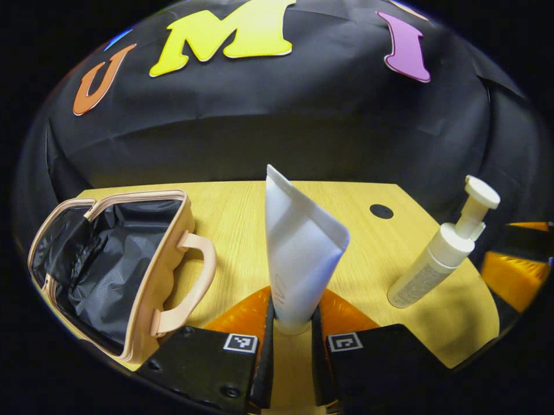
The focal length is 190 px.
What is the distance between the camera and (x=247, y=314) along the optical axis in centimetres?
9.4

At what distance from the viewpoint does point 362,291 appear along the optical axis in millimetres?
189

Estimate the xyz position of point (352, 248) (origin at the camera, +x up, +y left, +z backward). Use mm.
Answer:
(-70, -112, -252)

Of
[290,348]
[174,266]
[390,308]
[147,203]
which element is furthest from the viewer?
[147,203]

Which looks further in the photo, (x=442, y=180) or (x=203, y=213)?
(x=442, y=180)

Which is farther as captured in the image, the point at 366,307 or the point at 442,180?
the point at 442,180

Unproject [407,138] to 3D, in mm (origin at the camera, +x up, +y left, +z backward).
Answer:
(204, -322, -344)

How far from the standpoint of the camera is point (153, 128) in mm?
323

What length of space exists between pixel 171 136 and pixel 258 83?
9.11 inches

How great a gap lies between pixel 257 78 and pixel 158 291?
1.408 feet

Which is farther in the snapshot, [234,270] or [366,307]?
[234,270]

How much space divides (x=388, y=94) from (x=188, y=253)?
53.9 centimetres

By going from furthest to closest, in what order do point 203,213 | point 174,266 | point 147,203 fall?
point 203,213
point 147,203
point 174,266

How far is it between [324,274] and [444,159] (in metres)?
0.597

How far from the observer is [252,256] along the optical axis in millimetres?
244

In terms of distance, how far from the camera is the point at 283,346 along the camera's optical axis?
13.5 cm

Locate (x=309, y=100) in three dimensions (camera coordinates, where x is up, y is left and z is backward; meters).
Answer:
(0.251, -0.059, -0.311)

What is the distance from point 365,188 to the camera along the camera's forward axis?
412 mm

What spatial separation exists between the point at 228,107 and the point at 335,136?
0.241m

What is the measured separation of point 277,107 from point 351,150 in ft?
0.661

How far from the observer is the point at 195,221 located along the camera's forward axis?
1.038ft

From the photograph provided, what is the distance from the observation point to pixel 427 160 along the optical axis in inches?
14.54

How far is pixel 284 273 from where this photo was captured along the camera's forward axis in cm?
8.1
